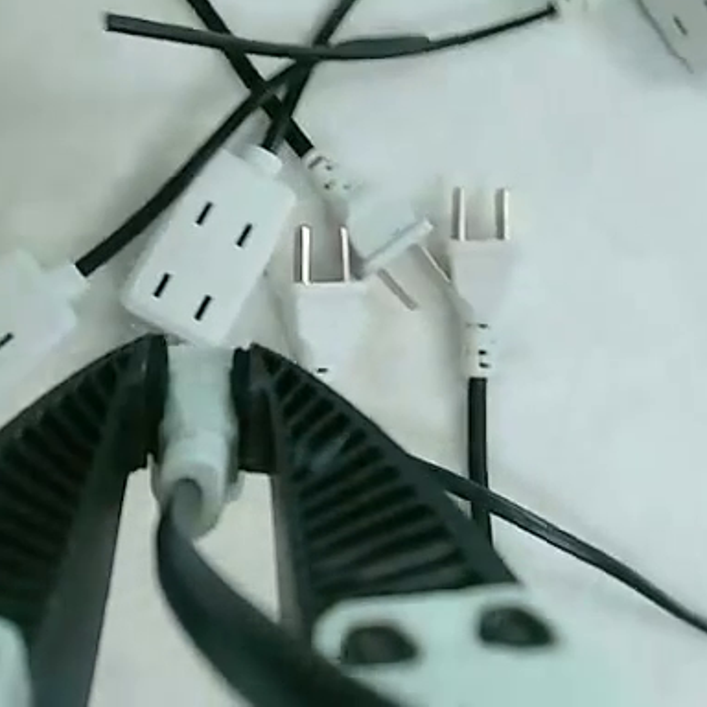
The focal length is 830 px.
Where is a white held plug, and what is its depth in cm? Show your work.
Position in the image: (192, 444)
Endpoints: (158, 439), (237, 445)
Size in the image = √((237 - 158)² + (445 - 439)²) = 79 px
True size ≈ 1.2 cm
Distance from the camera = focal length × true size / size in the image = 830 × 1.2 / 79 = 12.6 cm
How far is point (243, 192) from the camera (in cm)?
21.6
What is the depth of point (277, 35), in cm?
24.5
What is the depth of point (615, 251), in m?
0.243
